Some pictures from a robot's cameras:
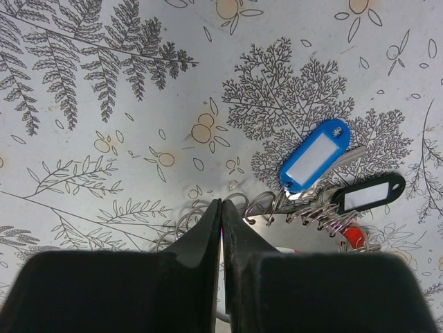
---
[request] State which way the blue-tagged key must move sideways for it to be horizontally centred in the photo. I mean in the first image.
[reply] left
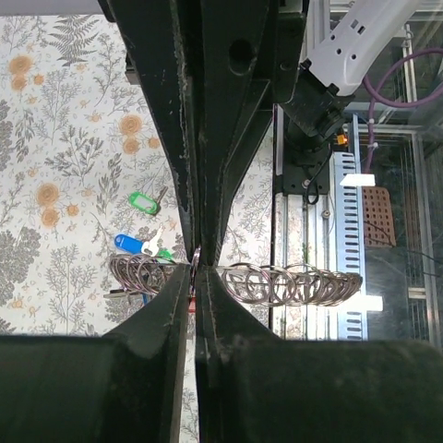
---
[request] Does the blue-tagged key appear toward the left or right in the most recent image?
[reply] left
